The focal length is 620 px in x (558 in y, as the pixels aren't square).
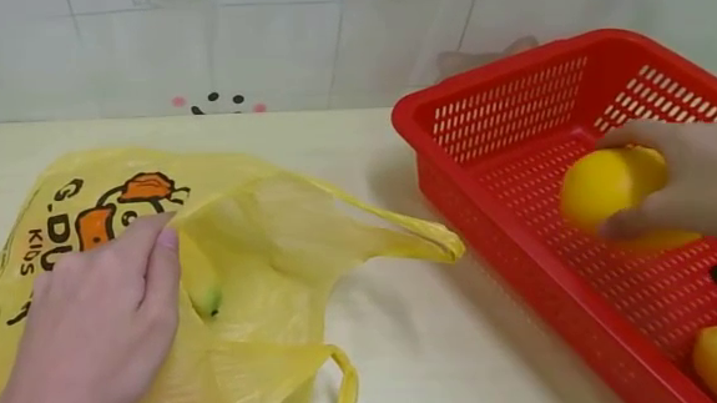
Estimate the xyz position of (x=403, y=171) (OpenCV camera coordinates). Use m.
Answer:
(0.040, -0.032, 0.607)

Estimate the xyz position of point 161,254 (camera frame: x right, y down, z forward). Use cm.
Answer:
(-10.0, 3.1, 30.8)

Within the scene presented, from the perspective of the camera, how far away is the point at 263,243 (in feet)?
1.693

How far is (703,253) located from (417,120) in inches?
10.95

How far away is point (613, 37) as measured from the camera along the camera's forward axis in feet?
1.951

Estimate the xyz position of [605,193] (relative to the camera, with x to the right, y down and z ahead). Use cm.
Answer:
(15.4, -0.8, 44.8)

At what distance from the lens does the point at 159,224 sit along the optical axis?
319 mm

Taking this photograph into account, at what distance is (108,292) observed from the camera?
0.896 ft

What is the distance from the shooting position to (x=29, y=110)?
58.5cm

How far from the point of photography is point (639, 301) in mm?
564

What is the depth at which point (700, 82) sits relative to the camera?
0.594 meters

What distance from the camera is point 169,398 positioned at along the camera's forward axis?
1.057 feet

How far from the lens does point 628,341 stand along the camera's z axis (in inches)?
16.16
